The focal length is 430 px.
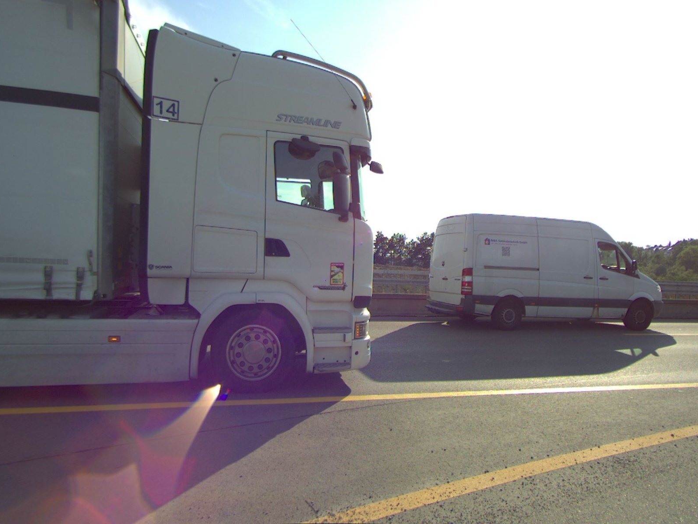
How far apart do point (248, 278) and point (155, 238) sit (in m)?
1.03

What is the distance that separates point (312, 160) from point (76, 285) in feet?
8.72

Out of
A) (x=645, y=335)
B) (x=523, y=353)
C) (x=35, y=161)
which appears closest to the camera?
(x=35, y=161)

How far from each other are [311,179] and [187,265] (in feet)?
5.18

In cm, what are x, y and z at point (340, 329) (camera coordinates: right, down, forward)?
(-11, 75, 498)

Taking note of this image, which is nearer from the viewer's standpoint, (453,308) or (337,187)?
(337,187)

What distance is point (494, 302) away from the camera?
983cm

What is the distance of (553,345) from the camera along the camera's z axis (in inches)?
314

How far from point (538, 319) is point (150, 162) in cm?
1055

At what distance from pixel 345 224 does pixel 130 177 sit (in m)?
2.31

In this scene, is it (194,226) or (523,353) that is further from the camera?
(523,353)

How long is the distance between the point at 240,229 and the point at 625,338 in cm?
846

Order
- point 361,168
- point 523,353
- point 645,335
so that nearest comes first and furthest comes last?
1. point 361,168
2. point 523,353
3. point 645,335

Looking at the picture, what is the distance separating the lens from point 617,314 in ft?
35.2

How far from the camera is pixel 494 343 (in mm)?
7951

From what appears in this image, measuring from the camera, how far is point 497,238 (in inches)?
391

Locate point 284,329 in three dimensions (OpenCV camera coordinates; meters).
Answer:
(-0.70, 0.70, 4.65)

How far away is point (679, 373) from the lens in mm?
6130

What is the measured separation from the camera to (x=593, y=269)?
10513 millimetres

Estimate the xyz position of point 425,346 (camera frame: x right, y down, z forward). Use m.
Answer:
(1.34, 1.41, 7.51)

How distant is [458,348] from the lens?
7.43 metres

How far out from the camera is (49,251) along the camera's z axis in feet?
13.3

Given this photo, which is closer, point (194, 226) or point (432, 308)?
point (194, 226)
